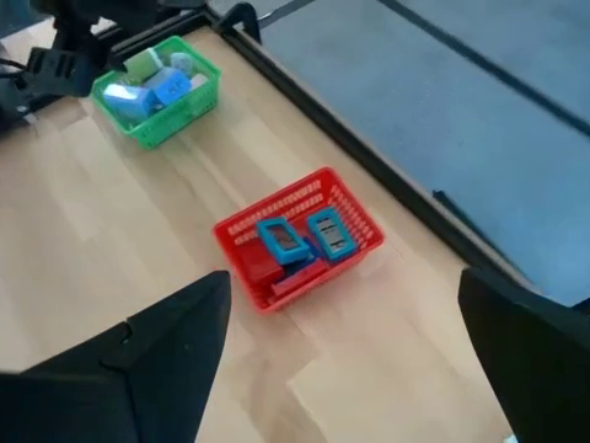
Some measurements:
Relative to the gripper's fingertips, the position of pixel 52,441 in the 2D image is lower.
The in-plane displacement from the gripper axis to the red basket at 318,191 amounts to 4 millimetres to the left and 80 millimetres down.
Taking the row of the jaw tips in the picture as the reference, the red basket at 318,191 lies above it.
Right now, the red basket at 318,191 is 369 millimetres from the gripper tips.
